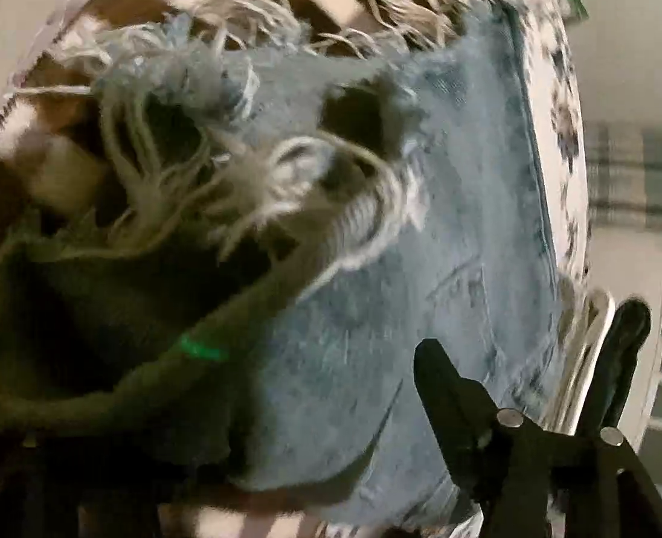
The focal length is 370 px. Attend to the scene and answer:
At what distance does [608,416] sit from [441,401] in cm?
48.6

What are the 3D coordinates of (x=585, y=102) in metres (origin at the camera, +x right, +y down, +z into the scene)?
(1.610, -1.006, 1.733)

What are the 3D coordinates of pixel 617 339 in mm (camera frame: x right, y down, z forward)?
(403, 106, 399)

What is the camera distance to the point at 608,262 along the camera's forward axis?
1660mm

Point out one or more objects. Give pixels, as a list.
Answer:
- floral sheet (564, 91)

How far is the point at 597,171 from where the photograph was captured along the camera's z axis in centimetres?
173.4

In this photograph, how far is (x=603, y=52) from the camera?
1351mm

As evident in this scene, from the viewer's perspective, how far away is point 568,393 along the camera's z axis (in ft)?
1.339

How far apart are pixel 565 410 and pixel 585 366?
6.6cm

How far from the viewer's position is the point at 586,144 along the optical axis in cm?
181.0

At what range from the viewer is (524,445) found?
0.238 feet

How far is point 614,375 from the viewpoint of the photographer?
15.11 inches

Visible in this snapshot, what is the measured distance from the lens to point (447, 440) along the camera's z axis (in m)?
0.086

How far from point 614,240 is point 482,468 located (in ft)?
7.487
